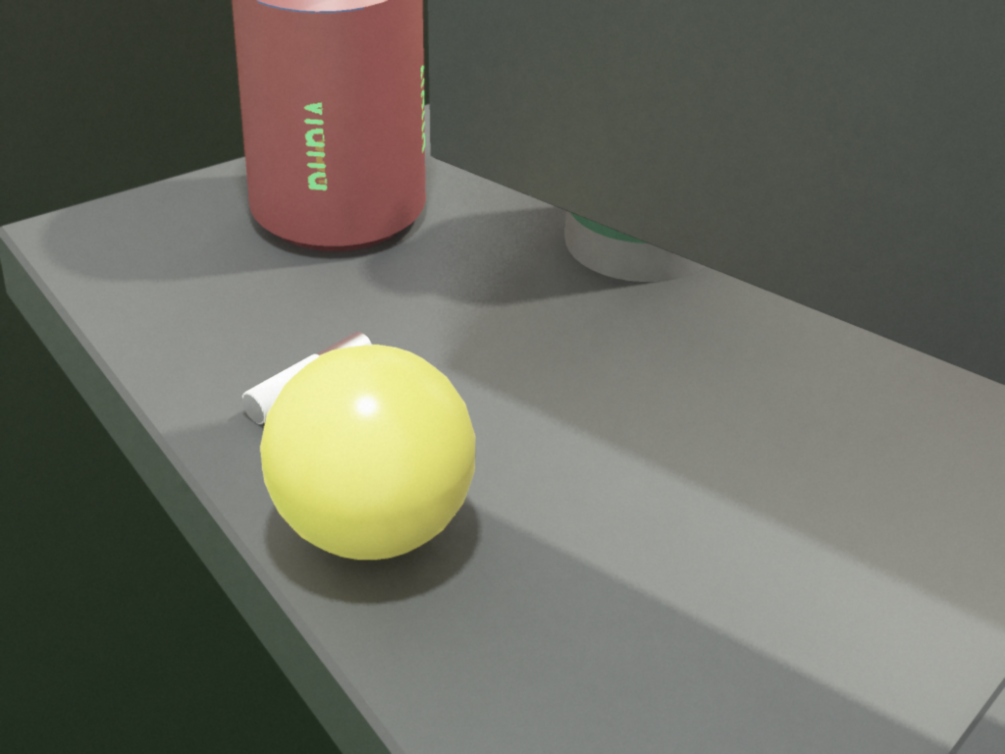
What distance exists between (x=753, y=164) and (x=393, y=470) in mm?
116

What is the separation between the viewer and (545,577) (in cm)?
48.4

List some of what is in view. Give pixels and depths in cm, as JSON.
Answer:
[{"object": "ball", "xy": [368, 452], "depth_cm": 45.3}]

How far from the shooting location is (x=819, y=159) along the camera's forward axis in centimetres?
42.1

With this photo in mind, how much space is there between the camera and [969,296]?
0.414m

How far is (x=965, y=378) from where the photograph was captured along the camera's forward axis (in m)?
0.558

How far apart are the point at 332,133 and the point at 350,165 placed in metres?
0.013

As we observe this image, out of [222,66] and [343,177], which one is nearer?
[343,177]

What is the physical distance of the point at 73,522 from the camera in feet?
3.475

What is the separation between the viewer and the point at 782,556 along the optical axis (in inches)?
19.38

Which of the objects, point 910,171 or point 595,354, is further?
point 595,354

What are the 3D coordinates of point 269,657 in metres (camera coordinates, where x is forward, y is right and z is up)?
(1.211, -0.155, -0.187)

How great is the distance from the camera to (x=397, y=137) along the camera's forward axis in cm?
59.0

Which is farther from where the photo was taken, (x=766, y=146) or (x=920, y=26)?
(x=766, y=146)

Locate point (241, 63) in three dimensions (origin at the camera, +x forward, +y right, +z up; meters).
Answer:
(0.582, -0.083, 0.100)

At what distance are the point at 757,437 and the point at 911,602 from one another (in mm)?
76

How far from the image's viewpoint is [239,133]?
981mm

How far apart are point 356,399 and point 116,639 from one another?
2.353 feet
